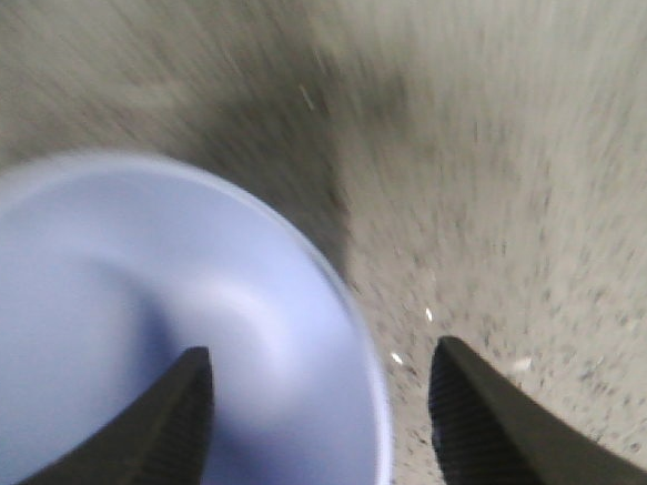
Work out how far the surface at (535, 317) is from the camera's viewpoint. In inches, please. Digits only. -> 8
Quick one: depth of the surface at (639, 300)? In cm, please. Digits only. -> 20
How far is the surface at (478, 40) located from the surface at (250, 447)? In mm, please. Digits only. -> 178
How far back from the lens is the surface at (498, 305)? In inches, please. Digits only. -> 8
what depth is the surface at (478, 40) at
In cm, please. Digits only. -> 21
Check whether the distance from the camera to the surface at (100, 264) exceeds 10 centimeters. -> yes
